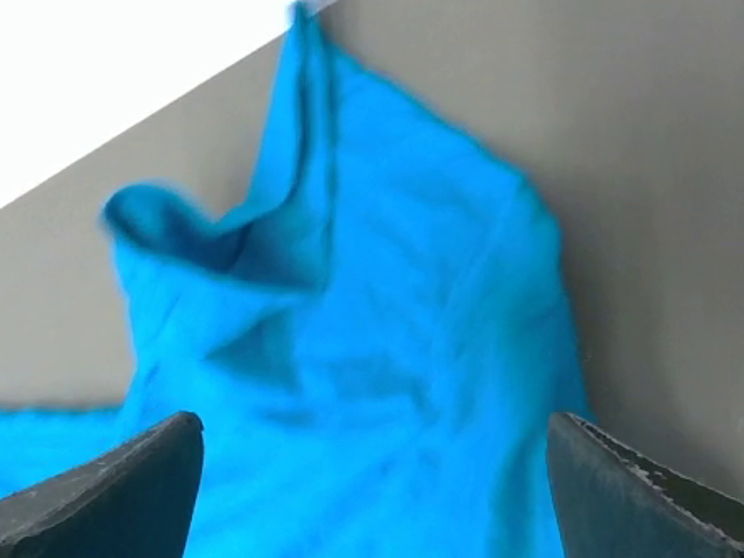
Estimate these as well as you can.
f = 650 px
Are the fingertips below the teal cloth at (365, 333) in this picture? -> yes
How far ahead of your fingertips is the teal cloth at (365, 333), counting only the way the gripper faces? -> approx. 2.8 inches
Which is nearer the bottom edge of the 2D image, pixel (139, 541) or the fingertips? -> pixel (139, 541)
